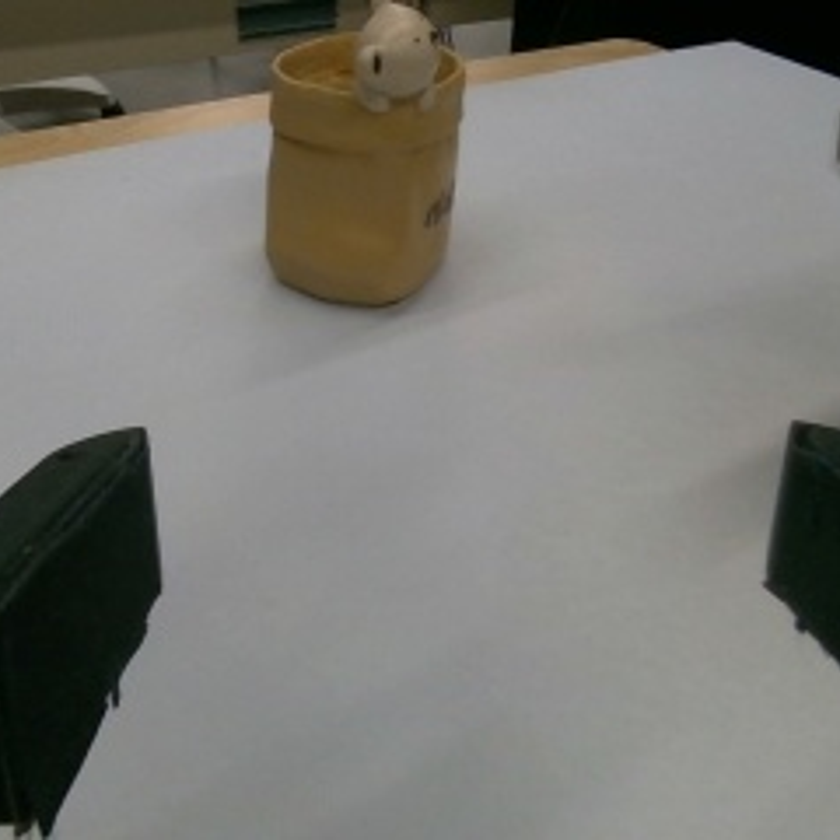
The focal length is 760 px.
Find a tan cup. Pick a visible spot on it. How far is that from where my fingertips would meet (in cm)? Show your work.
Where the fingertips would meet: at (446, 470), depth ≈ 11.4 cm
Tan cup: at (362, 166), depth ≈ 25.6 cm
Forward = object depth − fingertip depth = 25.6 − 11.4 = 14.2 cm
Right of the fingertips ≈ -1.6 cm
Down from the fingertips ≈ -9.3 cm
Distance = √(forward² + right² + down²) = √(14.2² + (-1.6)² + (-9.3)²) = 17.0 cm
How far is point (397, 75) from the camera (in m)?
0.231
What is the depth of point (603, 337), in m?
0.284
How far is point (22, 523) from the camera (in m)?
0.073
